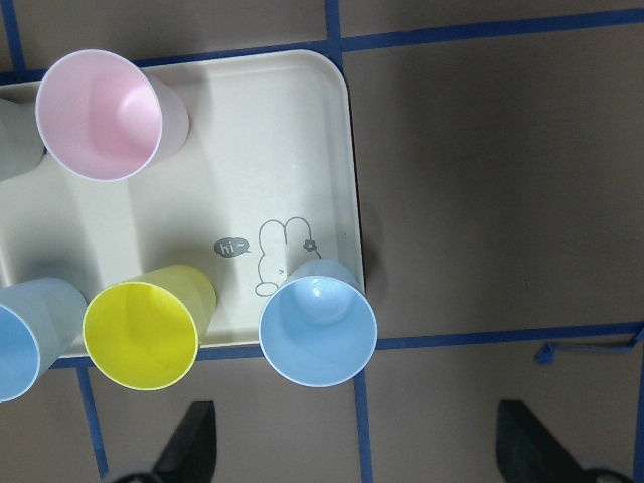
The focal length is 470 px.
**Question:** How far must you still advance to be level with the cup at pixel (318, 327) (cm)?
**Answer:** 21.3

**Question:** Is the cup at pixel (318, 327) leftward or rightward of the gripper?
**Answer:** left

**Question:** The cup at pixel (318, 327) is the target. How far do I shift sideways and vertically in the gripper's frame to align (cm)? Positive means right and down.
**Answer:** (-1.9, 3.5)

